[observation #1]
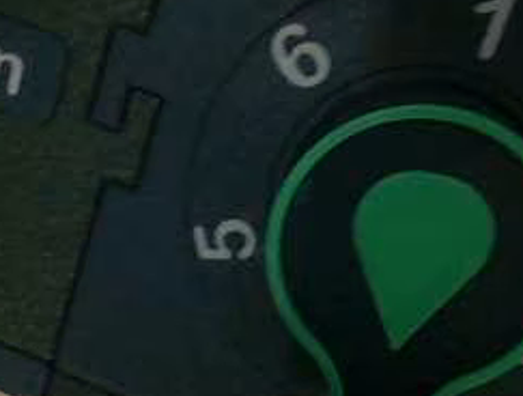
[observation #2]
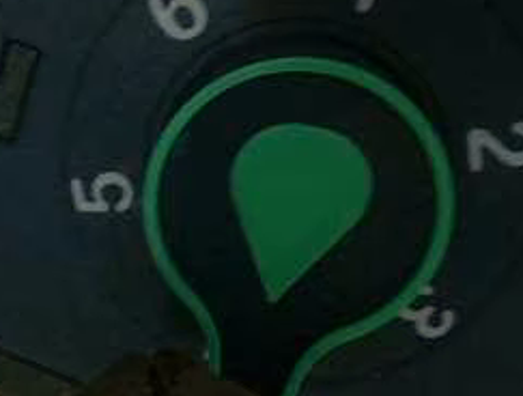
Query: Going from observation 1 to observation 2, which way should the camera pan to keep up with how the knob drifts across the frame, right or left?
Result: left
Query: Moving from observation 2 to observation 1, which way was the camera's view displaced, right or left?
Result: left
